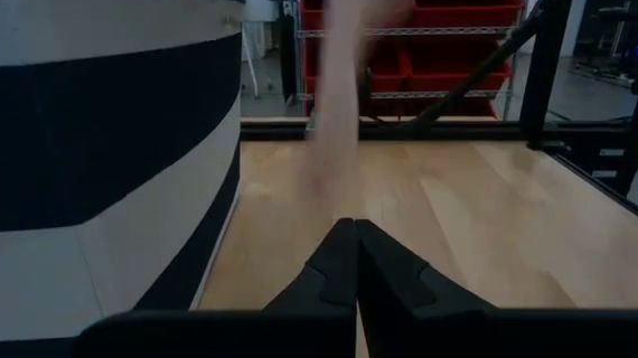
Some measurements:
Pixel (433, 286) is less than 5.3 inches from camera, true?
Yes

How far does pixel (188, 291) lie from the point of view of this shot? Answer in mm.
279 millimetres, roughly.

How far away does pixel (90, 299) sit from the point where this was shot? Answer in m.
It's 0.168 metres away.

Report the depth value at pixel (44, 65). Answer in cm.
Somewhere near 12.1 centimetres.

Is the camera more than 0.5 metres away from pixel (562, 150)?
Yes

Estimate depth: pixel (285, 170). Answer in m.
About 0.593 metres from the camera.

